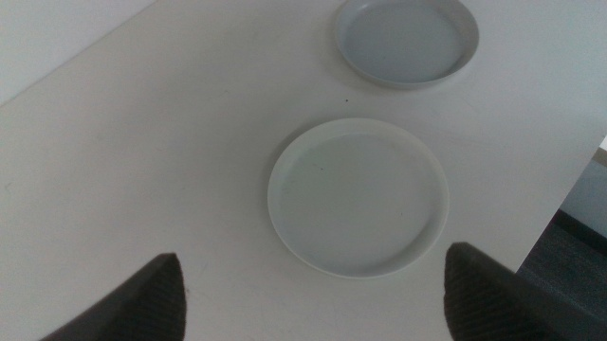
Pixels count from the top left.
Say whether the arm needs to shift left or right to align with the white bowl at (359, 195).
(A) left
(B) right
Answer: (B) right
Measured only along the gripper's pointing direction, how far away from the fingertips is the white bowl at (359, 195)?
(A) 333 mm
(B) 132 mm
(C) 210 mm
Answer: (A) 333 mm
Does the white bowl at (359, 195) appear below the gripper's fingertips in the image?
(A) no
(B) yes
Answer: (A) no
